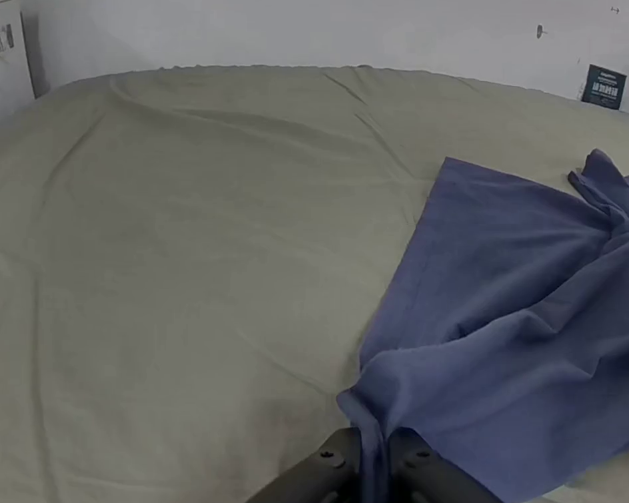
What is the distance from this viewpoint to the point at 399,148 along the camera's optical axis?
45.6cm

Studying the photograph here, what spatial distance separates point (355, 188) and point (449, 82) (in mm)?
671

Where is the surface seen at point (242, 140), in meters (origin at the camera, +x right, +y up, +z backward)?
(-0.094, 0.141, -0.468)

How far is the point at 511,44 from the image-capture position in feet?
3.08

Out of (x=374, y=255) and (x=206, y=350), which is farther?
(x=374, y=255)

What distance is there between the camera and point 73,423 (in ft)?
0.60

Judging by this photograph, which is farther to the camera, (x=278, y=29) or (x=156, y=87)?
(x=278, y=29)

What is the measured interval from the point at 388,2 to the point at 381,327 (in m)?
1.02

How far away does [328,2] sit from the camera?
36.18 inches

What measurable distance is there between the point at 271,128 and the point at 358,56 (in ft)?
2.21

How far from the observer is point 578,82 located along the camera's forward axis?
978mm

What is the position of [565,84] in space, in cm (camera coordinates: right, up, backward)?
(80.7, 57.4, -98.9)

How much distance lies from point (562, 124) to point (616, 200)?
376 mm

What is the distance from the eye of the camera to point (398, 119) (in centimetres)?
55.1

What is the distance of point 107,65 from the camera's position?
1026 mm

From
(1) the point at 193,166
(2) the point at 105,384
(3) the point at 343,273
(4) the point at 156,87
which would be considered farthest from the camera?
(4) the point at 156,87

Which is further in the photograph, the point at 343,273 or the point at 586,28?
the point at 586,28

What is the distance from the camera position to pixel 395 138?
48.4 cm

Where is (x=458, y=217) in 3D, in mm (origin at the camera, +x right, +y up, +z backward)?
(130, 32, -326)

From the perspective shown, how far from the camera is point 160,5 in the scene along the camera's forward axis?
923mm

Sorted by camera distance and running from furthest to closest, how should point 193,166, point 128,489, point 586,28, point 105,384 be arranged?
1. point 586,28
2. point 193,166
3. point 105,384
4. point 128,489

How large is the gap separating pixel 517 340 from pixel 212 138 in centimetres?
42.5

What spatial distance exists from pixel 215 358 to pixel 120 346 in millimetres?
69
